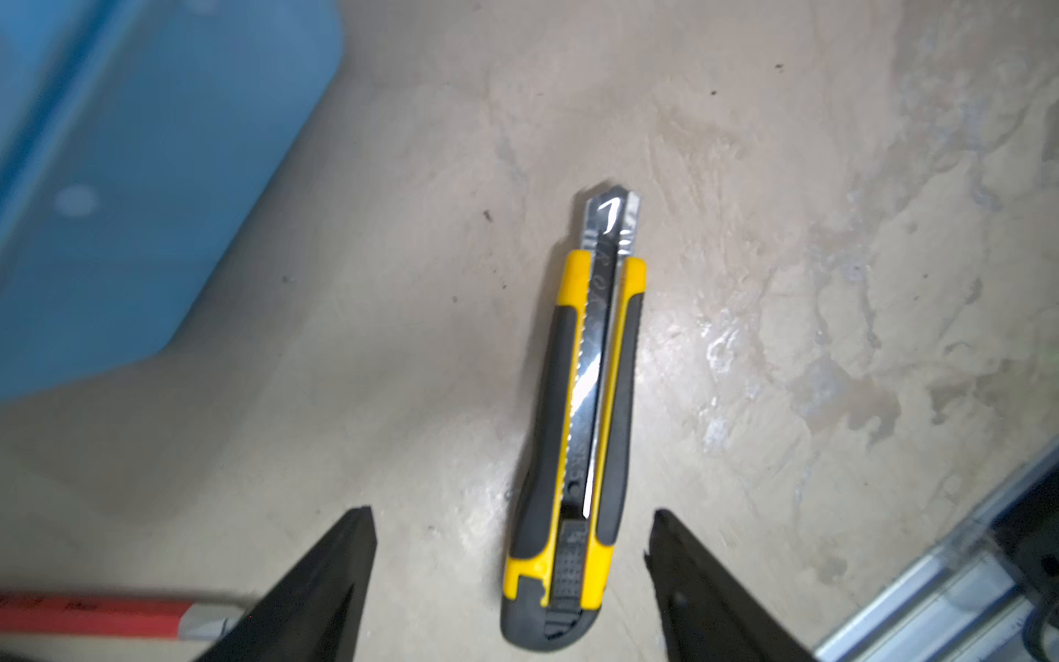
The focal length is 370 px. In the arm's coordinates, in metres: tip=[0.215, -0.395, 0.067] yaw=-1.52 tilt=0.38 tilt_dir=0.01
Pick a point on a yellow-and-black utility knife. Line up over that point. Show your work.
Yellow-and-black utility knife: at (571, 500)
Going straight down, the gripper lands at: (503, 445)
Error right in the picture: about 0.024 m
Error up in the picture: about -0.012 m
Picture right, in the arm's axes = (cos(yaw), sin(yaw)) = (cos(-1.52), sin(-1.52)) = (0.051, -0.999)
Picture up, in the arm's axes = (-sin(yaw), cos(yaw)) = (0.999, 0.051)
Move = error right * picture right + error up * picture up = 0.024 * (0.051, -0.999) + (-0.012) * (0.999, 0.051) = (-0.011, -0.025) m
Target = tip + move = (0.215, -0.395) + (-0.011, -0.025) = (0.204, -0.420) m
Distance to move = sqrt((-0.011)^2 + (-0.025)^2) = 0.027 m
Lined up already (within 0.02 m)? 0.027 >= 0.02, so no
